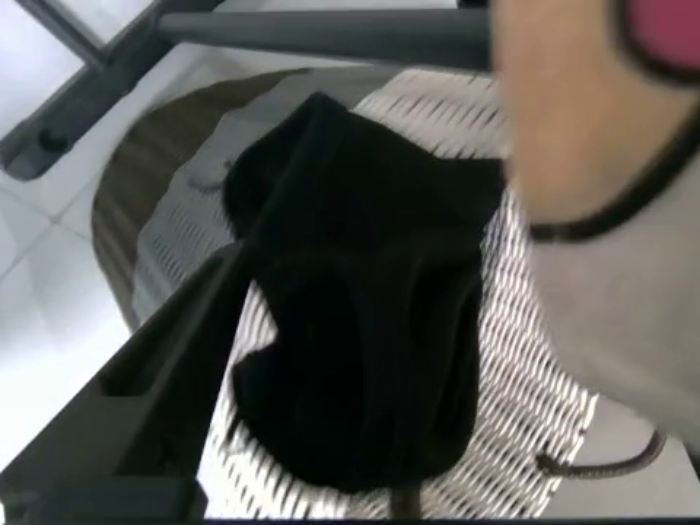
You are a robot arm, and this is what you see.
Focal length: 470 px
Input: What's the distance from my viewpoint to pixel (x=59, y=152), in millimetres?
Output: around 466 millimetres
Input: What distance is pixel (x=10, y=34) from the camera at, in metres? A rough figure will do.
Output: around 0.43 metres
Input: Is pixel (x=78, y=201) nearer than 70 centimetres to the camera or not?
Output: yes
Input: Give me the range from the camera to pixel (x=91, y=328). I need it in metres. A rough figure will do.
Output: around 0.57 metres
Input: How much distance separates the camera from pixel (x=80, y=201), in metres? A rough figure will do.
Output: around 0.52 metres
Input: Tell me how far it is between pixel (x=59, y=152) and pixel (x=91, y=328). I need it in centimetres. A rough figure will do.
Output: around 21 centimetres
